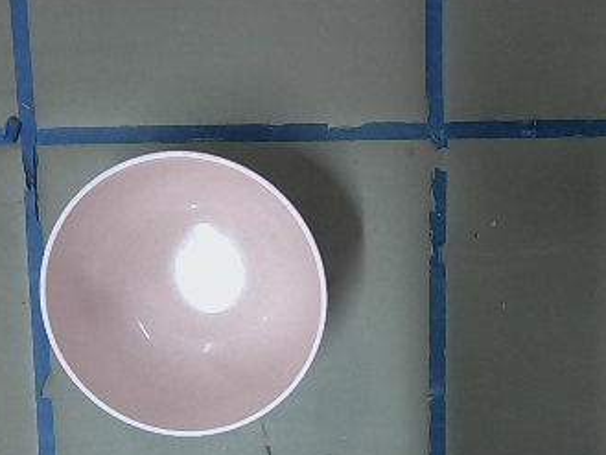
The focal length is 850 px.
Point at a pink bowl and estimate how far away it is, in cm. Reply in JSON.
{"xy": [181, 269], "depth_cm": 49.8}
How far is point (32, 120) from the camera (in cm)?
49.6
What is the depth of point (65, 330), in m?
0.453
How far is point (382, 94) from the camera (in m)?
0.487
